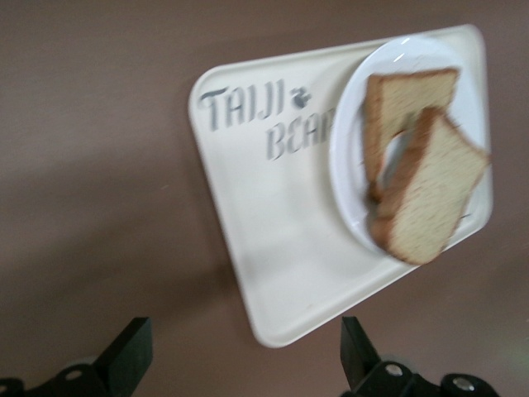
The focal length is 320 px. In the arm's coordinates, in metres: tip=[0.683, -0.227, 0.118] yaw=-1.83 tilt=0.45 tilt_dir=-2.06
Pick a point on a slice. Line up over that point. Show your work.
Slice: at (440, 169)
Spot straight below the gripper: (193, 252)
Offset right in the image ≈ 0.228 m
Offset up in the image ≈ 0.061 m
Image right, in the arm's axes = (cos(yaw), sin(yaw)) = (cos(-1.83), sin(-1.83)) = (-0.256, -0.967)
Image up, in the arm's axes = (-sin(yaw), cos(yaw)) = (0.967, -0.256)
Move = offset right * image right + offset up * image up = 0.228 * (-0.256, -0.967) + 0.061 * (0.967, -0.256) = (0.001, -0.236) m
Goal = tip + move = (0.683, -0.227) + (0.001, -0.236) = (0.684, -0.463) m
Distance to move = sqrt(0.001^2 + (-0.236)^2) = 0.236 m
Already lined up (within 0.02 m)? 0.236 >= 0.02, so no
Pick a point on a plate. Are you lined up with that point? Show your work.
Plate: at (416, 53)
Spot straight below the gripper: (193, 252)
Offset right in the image ≈ 0.242 m
Offset up in the image ≈ 0.179 m
Image right, in the arm's axes = (cos(yaw), sin(yaw)) = (cos(-1.83), sin(-1.83)) = (-0.256, -0.967)
Image up, in the arm's axes = (-sin(yaw), cos(yaw)) = (0.967, -0.256)
Move = offset right * image right + offset up * image up = 0.242 * (-0.256, -0.967) + 0.179 * (0.967, -0.256) = (0.111, -0.280) m
Goal = tip + move = (0.683, -0.227) + (0.111, -0.280) = (0.794, -0.507) m
Distance to move = sqrt(0.111^2 + (-0.280)^2) = 0.301 m
Lined up (within 0.02 m)? 0.301 >= 0.02, so no
